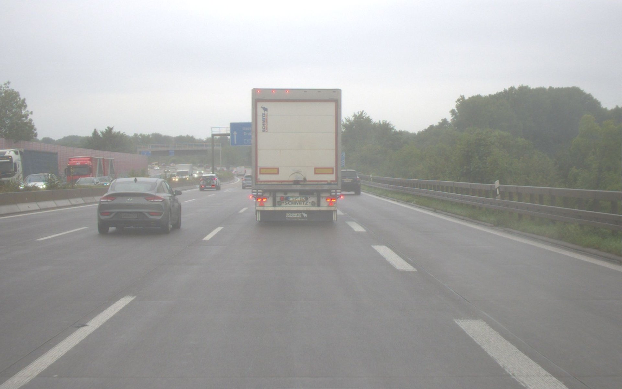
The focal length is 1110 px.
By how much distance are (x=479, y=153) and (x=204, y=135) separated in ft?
124

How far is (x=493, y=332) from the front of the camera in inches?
430

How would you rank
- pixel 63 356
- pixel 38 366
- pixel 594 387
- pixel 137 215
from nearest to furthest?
1. pixel 594 387
2. pixel 38 366
3. pixel 63 356
4. pixel 137 215

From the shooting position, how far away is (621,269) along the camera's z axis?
1816 centimetres

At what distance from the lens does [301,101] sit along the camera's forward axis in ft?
102

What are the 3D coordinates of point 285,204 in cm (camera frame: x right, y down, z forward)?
(-66, 40, 3105)

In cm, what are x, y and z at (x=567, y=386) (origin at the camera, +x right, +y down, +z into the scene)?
(191, 144, 821)

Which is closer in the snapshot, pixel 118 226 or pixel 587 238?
pixel 587 238

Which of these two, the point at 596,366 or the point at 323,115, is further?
the point at 323,115

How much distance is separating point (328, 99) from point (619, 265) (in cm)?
1351

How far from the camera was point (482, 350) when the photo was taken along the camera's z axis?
383 inches

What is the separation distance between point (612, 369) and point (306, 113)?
22.6 meters

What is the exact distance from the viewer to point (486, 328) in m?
11.2

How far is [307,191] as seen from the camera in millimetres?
31115

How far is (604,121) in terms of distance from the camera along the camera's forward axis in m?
38.6

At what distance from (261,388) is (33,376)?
1780 mm

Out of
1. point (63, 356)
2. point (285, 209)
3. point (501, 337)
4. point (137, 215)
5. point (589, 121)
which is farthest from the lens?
point (589, 121)

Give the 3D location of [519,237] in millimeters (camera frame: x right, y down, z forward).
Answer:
(5105, 1138, 26948)

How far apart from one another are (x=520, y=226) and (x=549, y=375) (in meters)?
21.3

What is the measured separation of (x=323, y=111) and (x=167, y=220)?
6.90 m

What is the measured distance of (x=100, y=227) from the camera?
2614 cm

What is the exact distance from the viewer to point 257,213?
3115 cm

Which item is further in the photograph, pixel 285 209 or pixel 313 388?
pixel 285 209
